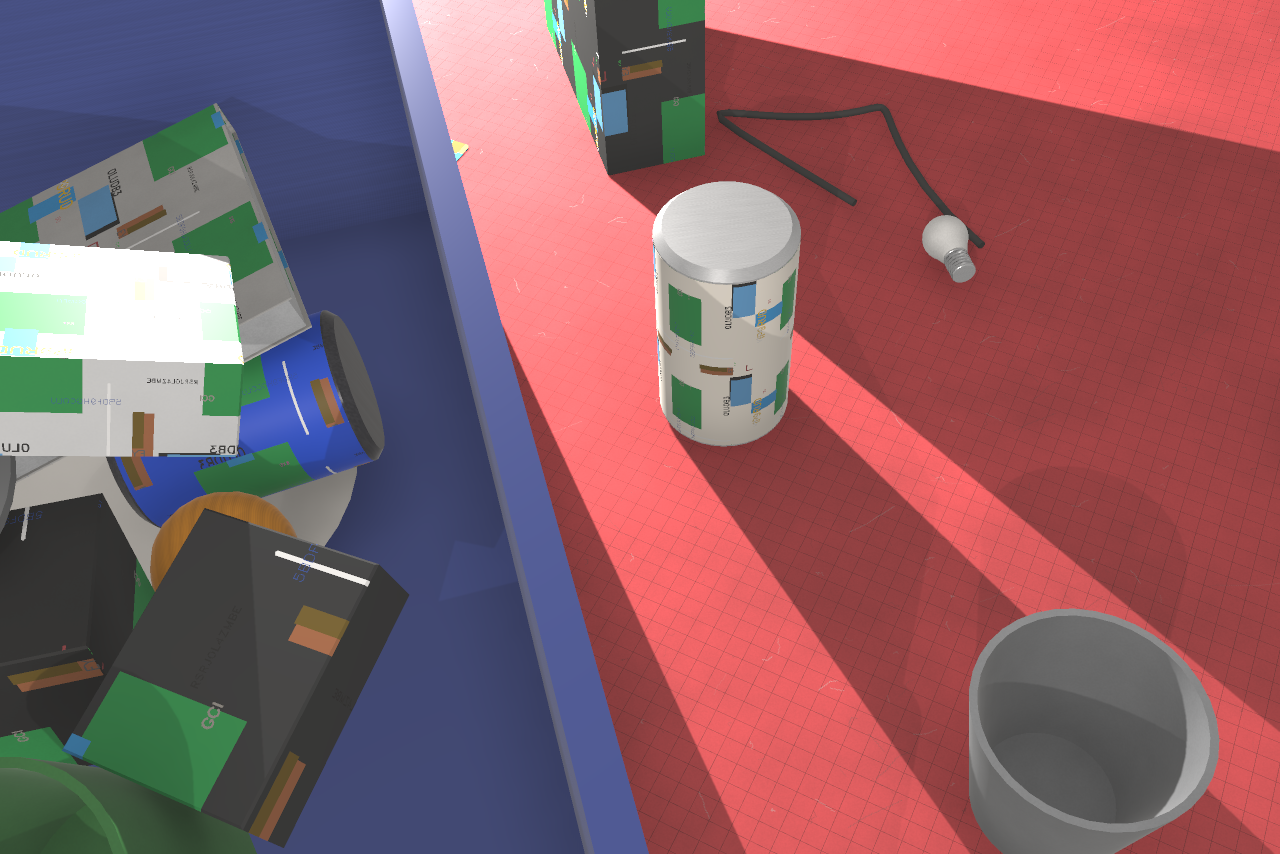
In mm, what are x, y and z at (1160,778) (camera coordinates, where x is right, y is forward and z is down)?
(195, 458, 132)

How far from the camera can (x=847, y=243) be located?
2.319 ft

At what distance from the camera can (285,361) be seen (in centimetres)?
54.0

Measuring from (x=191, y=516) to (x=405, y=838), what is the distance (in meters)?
0.157

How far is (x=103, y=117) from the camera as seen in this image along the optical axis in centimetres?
63.4

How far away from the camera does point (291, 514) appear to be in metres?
0.589

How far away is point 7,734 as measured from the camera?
425 millimetres

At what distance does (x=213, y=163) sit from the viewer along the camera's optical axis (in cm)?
59.4

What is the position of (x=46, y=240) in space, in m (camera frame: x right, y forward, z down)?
(-0.288, 0.593, -0.090)

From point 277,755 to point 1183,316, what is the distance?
1.720 ft

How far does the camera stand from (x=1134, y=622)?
54.6 centimetres

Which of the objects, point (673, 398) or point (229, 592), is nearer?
point (229, 592)

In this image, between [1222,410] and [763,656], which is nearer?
[763,656]

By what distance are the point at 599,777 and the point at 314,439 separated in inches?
12.00

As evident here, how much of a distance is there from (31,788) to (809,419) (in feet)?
1.273

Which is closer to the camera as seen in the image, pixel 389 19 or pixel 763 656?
pixel 389 19

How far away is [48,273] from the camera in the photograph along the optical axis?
43.9cm
